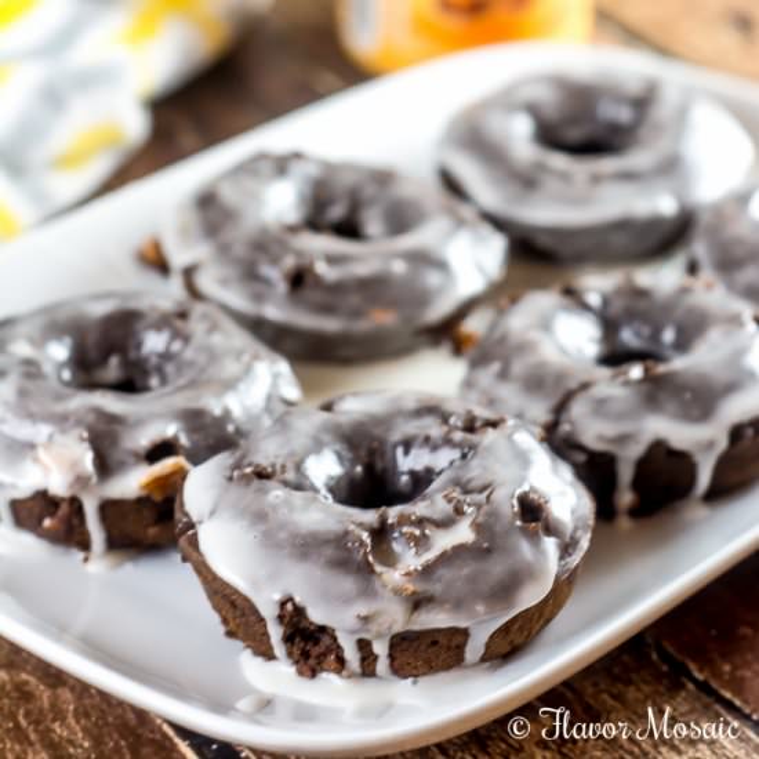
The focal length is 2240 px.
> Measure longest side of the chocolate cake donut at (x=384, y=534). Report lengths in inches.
3.1 in
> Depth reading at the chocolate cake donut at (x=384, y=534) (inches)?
16.9 in
